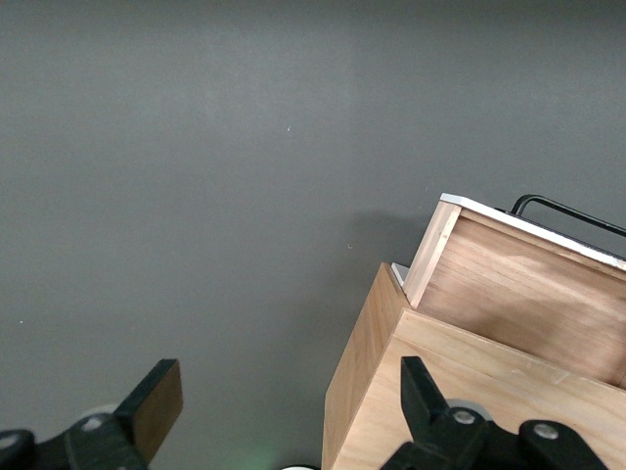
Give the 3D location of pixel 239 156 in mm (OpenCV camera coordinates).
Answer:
(-119, -129, 588)

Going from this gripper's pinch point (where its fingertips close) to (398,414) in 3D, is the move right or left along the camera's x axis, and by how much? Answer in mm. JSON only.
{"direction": "right", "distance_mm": 104}

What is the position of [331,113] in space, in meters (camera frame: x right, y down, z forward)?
(0.023, -0.189, 0.567)

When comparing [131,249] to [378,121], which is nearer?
[378,121]

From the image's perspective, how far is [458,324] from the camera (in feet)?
1.60

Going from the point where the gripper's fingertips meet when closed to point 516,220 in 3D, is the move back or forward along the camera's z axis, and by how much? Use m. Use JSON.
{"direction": "forward", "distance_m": 0.235}

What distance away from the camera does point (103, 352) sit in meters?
0.67

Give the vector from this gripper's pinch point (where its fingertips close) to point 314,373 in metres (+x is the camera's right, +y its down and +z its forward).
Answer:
(0.008, 0.169, 0.488)

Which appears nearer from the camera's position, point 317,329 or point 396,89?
point 396,89

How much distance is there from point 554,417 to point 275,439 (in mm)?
462

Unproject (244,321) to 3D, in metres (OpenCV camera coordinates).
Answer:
(-0.122, 0.139, 0.641)

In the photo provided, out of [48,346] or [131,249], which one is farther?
[48,346]

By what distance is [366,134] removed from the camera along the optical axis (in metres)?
0.57

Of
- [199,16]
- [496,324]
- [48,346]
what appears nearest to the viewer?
[496,324]

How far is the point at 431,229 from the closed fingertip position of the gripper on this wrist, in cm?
34.4

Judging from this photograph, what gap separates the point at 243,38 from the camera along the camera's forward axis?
553 mm

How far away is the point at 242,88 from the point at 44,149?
1.107ft

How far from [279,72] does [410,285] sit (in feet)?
1.18

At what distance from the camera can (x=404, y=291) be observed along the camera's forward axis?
1.550 feet

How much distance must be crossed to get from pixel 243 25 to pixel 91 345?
23.27 inches

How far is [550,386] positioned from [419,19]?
1.640 ft

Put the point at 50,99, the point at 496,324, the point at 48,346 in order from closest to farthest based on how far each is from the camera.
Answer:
the point at 496,324
the point at 50,99
the point at 48,346

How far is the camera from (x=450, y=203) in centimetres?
43.0

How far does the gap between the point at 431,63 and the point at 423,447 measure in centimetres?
56.7

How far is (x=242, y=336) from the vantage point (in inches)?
25.48

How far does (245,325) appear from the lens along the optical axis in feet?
2.11

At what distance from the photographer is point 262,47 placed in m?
0.55
